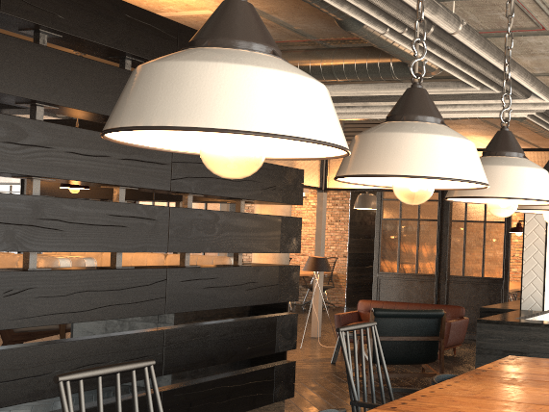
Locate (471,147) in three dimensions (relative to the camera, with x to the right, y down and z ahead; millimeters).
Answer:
(435, -135, 1782)

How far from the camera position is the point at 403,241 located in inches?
485

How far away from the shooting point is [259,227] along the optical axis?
6212 mm

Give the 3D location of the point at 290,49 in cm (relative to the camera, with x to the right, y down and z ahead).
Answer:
(16, -133, 715)

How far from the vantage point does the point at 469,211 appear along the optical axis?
11730mm

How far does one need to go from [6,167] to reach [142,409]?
5.53 ft

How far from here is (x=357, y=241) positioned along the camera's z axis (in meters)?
17.4

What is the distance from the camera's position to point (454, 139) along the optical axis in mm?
1746

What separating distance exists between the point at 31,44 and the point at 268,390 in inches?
119

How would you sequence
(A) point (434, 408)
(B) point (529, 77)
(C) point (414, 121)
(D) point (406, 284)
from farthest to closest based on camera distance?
(D) point (406, 284) → (B) point (529, 77) → (A) point (434, 408) → (C) point (414, 121)

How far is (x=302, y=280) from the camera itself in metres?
17.7

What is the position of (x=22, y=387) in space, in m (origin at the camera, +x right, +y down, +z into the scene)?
(-1.22, 0.93, 4.59)

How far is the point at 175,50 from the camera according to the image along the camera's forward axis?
5.47m

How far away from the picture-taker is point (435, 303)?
10.8 metres

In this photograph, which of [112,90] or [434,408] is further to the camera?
[112,90]

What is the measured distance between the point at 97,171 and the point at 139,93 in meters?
3.84

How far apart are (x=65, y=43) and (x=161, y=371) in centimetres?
201

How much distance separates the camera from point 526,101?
6.81 metres

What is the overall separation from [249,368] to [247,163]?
5114 millimetres

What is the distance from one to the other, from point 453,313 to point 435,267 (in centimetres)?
211

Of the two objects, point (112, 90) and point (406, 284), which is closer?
point (112, 90)

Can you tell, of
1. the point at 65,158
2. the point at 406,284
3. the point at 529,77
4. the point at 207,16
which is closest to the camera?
the point at 65,158
